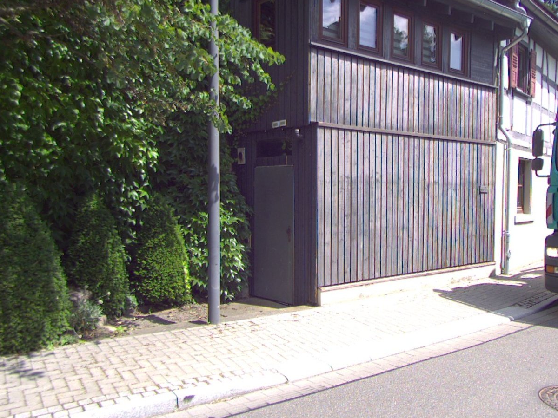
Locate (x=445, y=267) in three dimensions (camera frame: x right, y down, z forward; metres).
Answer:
(2.97, 1.00, 8.03)

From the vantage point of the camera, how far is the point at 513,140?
33.0 ft

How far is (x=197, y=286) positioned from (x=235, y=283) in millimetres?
630

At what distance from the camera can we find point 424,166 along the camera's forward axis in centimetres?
775

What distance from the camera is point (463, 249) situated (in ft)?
27.7

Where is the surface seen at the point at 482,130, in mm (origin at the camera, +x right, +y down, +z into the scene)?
(4005, -1489, 8828)

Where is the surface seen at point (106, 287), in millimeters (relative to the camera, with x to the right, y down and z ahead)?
(-2174, 958, 5895)

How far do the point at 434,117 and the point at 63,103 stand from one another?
5.98 metres

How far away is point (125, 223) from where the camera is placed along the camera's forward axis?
7.09 m

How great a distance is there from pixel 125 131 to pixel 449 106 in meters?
5.50

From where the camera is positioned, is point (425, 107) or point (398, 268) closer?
point (398, 268)

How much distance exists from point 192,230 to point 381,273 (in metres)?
3.03

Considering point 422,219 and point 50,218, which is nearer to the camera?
point 50,218

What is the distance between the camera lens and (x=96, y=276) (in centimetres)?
585

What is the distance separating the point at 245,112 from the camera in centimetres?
728

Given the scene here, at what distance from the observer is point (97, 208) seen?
20.7ft

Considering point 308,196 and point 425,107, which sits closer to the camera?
point 308,196

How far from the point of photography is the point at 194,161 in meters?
7.16

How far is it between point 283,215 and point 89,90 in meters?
3.31

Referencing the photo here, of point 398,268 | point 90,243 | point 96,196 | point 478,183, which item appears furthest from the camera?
point 478,183

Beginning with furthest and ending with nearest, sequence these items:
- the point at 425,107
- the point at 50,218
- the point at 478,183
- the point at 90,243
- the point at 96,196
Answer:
the point at 478,183 → the point at 425,107 → the point at 96,196 → the point at 50,218 → the point at 90,243

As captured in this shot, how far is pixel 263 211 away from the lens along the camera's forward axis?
7250mm

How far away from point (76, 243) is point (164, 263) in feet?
3.71
